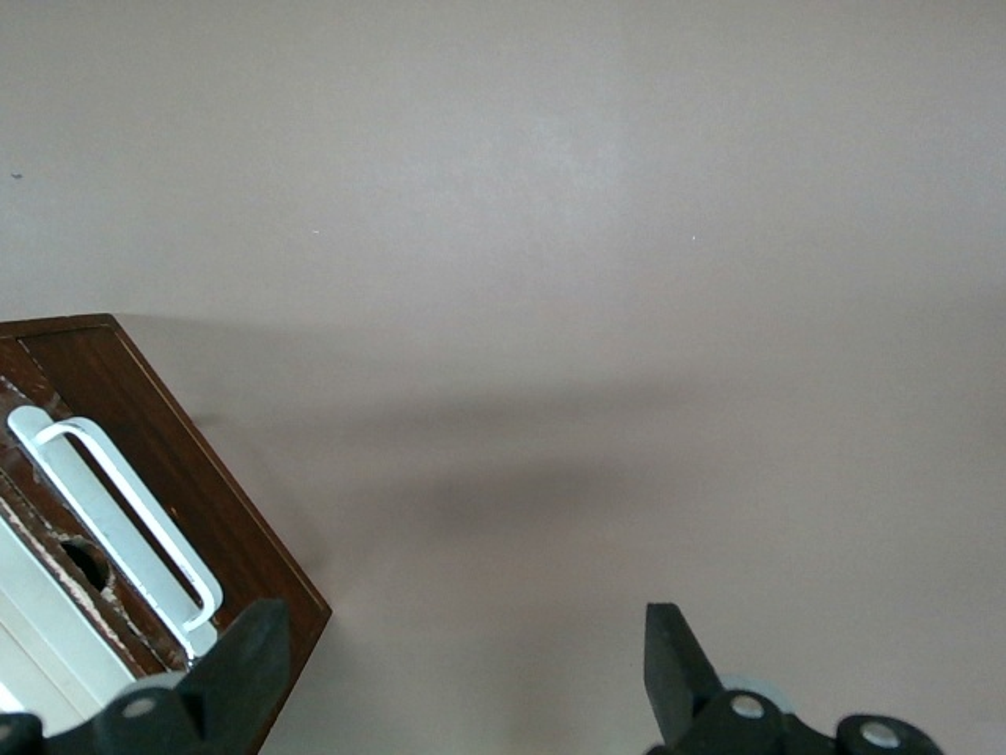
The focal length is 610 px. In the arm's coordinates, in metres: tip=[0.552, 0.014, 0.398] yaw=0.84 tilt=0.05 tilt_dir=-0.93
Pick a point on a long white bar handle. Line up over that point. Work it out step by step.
Long white bar handle: at (186, 620)
Going straight down, the gripper lands at: (495, 348)
Offset right in the picture ~ -0.216 m
Offset up in the picture ~ -0.162 m
Picture right, in the arm's axes = (cos(yaw), sin(yaw)) = (cos(0.84), sin(0.84)) = (0.667, 0.745)
Picture up, in the arm's axes = (-sin(yaw), cos(yaw)) = (-0.745, 0.667)
Move = offset right * picture right + offset up * picture up = -0.216 * (0.667, 0.745) + (-0.162) * (-0.745, 0.667) = (-0.023, -0.269) m
Target = tip + move = (0.552, 0.014) + (-0.023, -0.269) = (0.529, -0.255) m
Distance to move = sqrt((-0.023)**2 + (-0.269)**2) = 0.270 m
Lined up already (within 0.02 m)? 0.270 >= 0.02, so no
